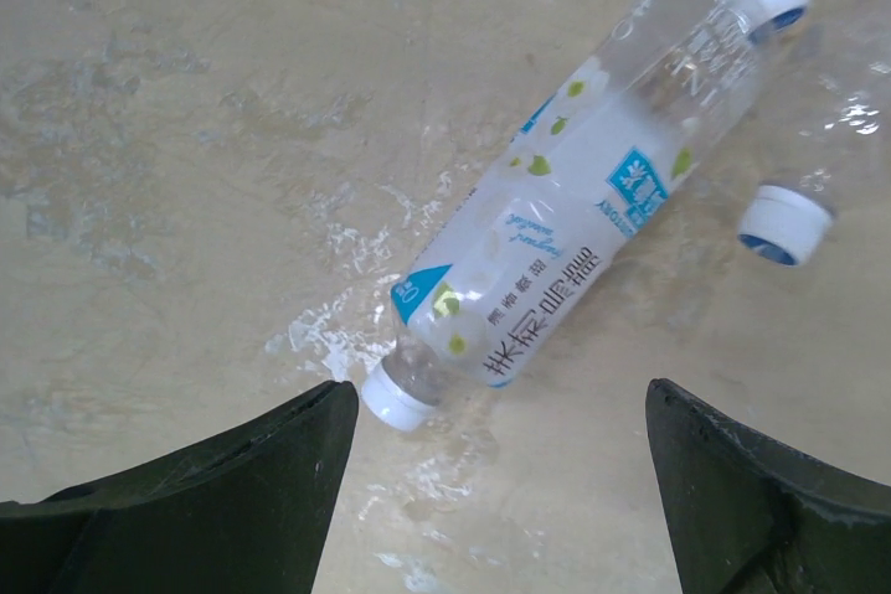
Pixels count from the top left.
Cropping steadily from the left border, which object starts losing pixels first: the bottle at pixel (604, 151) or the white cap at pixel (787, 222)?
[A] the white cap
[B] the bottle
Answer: [B] the bottle
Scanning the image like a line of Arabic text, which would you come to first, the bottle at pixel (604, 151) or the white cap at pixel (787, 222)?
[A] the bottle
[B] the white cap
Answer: [B] the white cap
